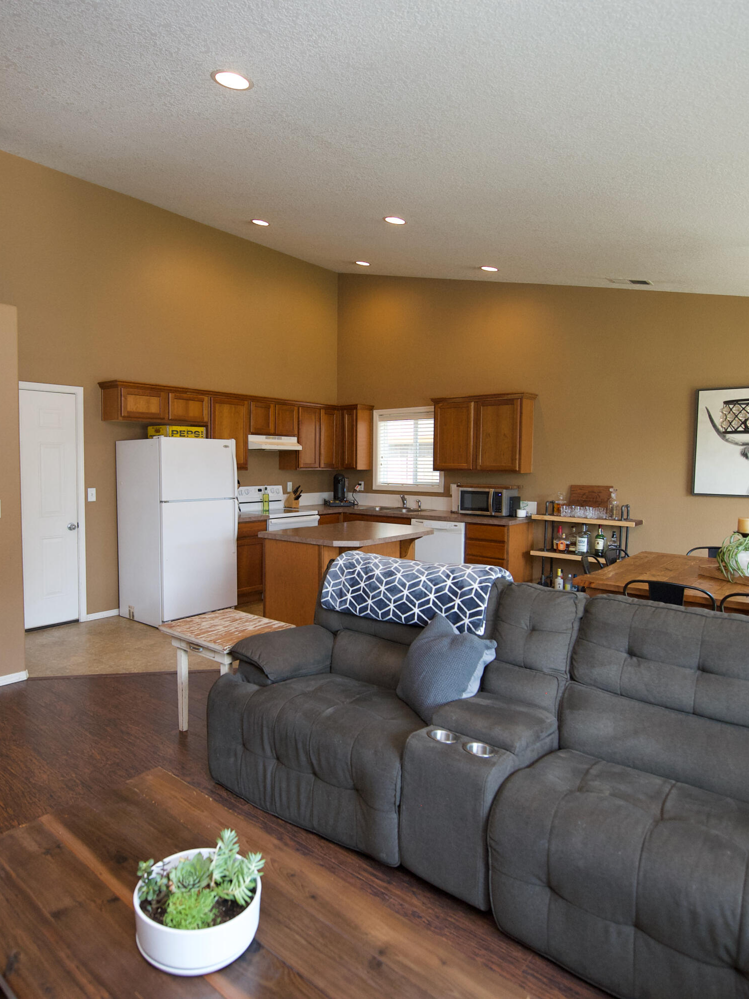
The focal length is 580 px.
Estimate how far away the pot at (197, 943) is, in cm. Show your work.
Endpoints: (132, 901), (261, 901)
Real size ≈ 27.7 cm
Size in the image = 261 − 132 = 129 px
Distance = focal length × real size ÷ size in the image = 580 × 27.7 ÷ 129 = 124.5 cm
